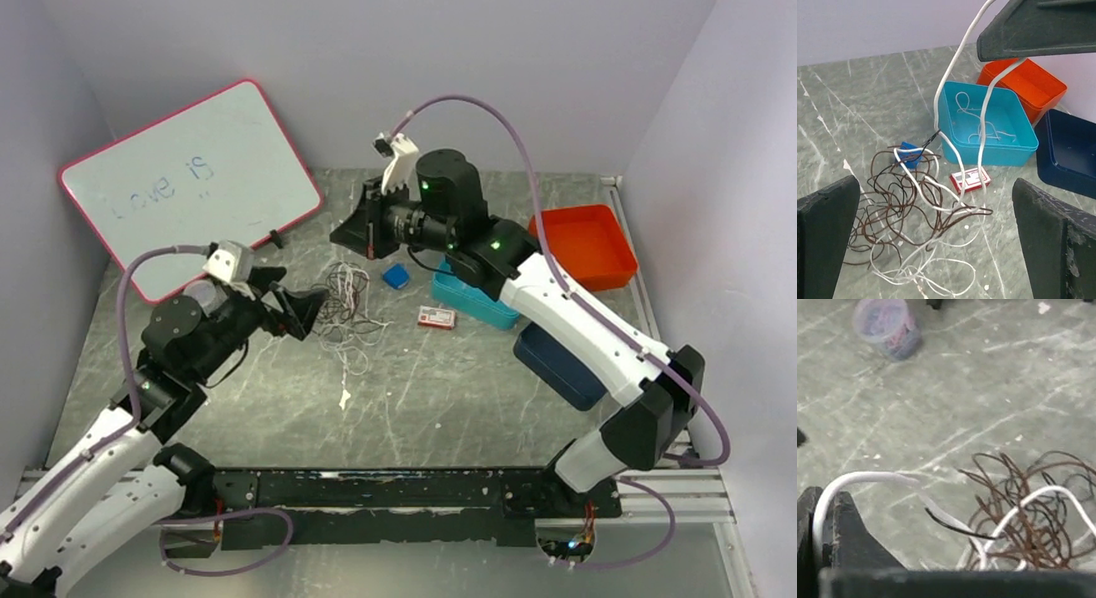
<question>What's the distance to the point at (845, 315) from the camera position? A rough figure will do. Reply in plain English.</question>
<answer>It's 60cm away.</answer>
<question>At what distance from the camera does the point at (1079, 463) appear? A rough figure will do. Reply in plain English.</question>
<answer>Its depth is about 46cm.</answer>
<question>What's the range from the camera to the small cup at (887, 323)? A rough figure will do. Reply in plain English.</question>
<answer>52cm, roughly.</answer>
